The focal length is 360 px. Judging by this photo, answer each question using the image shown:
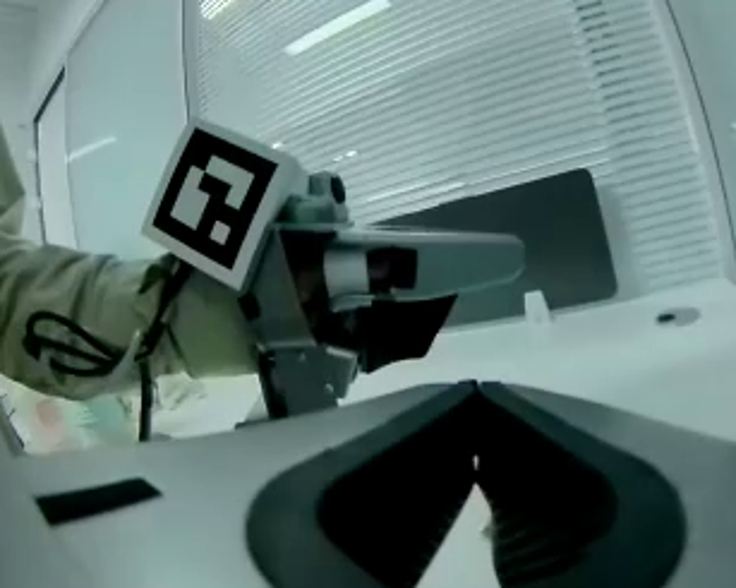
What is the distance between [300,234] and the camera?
166mm

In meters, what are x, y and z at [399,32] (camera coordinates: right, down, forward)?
(0.037, -0.538, 0.634)

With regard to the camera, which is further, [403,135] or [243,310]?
[403,135]

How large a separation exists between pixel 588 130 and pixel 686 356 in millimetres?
417

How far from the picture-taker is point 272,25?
2.639ft

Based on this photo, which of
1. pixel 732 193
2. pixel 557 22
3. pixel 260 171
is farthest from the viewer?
pixel 557 22

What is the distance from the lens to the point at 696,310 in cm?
40.0

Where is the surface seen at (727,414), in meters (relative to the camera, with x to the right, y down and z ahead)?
(0.293, 0.129, 0.220)

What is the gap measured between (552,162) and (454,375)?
1.339 ft

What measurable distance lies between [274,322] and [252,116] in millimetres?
907

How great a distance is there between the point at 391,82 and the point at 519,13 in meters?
0.30

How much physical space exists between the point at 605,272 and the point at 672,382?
28.3 centimetres

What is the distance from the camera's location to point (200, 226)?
164mm

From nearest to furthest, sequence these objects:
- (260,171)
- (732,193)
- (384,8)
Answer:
1. (260,171)
2. (732,193)
3. (384,8)

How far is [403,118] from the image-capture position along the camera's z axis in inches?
26.90

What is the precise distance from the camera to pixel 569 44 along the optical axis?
473 millimetres

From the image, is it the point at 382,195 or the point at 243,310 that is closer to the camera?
the point at 243,310

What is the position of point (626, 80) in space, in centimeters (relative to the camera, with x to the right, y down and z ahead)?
(43.8, -35.9, 44.2)

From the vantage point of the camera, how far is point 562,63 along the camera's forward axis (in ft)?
1.61

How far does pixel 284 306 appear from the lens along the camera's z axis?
16.8cm

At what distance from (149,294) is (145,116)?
4.144 ft

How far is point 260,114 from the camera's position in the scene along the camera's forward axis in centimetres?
88.6
